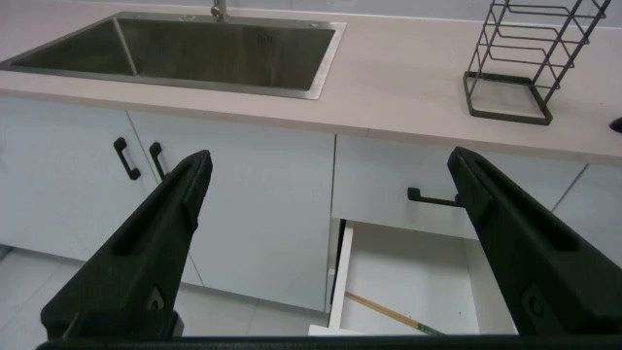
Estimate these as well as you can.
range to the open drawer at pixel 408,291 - 730 millimeters
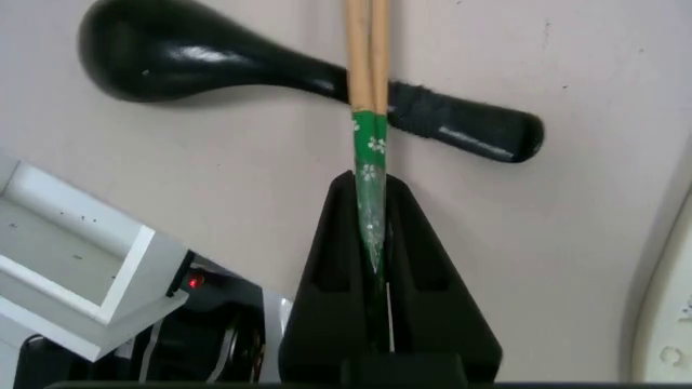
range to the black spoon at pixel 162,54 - 117 millimeters
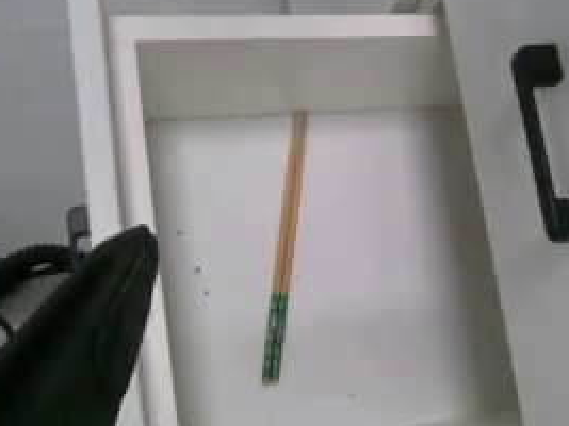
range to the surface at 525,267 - 391 millimeters
